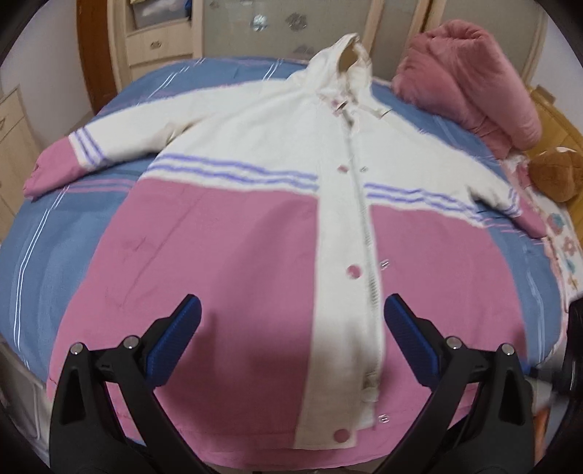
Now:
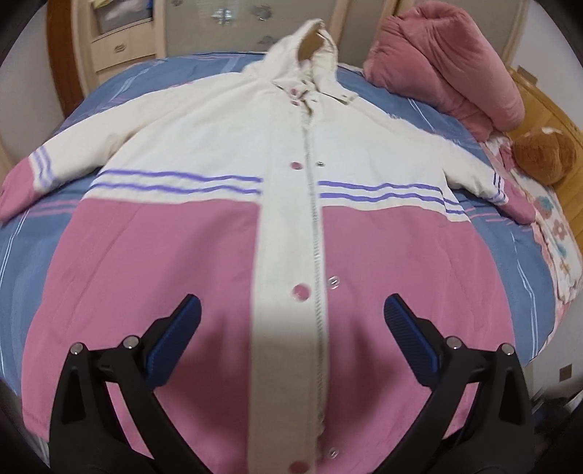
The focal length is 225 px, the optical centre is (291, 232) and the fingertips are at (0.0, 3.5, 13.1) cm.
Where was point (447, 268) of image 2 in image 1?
[470, 269]
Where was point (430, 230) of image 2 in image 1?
[455, 233]
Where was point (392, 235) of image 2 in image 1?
[425, 233]
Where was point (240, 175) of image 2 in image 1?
[298, 171]
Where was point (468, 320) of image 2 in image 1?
[487, 318]
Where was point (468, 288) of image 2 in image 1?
[486, 287]
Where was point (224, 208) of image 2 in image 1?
[287, 198]
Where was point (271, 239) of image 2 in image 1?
[329, 227]
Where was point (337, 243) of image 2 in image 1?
[382, 234]
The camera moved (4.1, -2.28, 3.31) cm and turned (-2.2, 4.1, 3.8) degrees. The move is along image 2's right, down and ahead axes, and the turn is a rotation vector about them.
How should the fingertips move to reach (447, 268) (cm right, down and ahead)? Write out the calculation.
Match in image 1: (470, 269)
Lens distortion: too large to triangulate
Depth ≈ 22.0 cm
Right of the camera ≈ 18.9 cm
Down from the camera ≈ 4.3 cm
Offset = (right, down, depth) - fingertips = (18.9, 4.3, 22.0) - (0.0, 3.5, 13.1) = (18.9, 0.8, 8.9) cm
Between the fingers? no
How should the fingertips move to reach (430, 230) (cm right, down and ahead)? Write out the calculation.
Match in image 1: (455, 233)
Lens distortion: too large to triangulate
Depth ≈ 24.5 cm
Right of the camera ≈ 17.6 cm
Down from the camera ≈ -0.2 cm
Offset = (right, down, depth) - fingertips = (17.6, -0.2, 24.5) - (0.0, 3.5, 13.1) = (17.6, -3.7, 11.4) cm
Between the fingers? no
